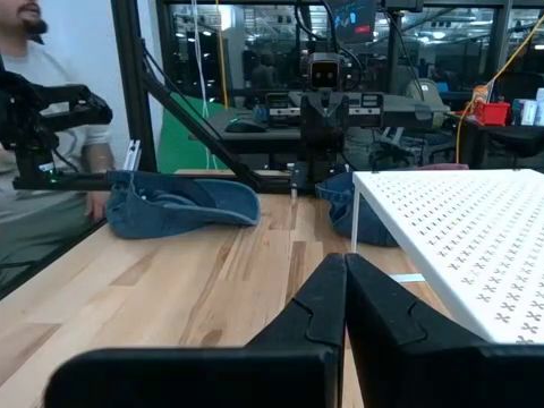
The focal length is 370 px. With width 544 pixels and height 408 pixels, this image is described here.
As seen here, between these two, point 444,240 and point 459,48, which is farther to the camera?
point 459,48

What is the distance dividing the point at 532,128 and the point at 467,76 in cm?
153.1

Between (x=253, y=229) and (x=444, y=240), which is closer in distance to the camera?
(x=444, y=240)

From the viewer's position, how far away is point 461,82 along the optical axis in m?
3.335

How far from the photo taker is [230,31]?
11.842 feet

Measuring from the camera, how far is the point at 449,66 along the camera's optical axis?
334.3 centimetres

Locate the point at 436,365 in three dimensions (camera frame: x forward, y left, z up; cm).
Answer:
(4.3, -2.0, -2.0)

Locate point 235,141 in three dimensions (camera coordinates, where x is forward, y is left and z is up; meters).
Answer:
(1.094, 0.104, 0.183)

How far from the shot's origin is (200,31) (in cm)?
360.7

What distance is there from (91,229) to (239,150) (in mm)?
561

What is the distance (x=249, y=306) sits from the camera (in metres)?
0.406

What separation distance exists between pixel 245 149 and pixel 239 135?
4.3cm

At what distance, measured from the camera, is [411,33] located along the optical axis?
3.372m

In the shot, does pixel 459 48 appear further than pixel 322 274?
Yes

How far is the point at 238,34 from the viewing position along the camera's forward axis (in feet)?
11.856

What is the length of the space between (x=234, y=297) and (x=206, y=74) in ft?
11.929

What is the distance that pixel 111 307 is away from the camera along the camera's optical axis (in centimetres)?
42.0

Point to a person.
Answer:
[11,66]
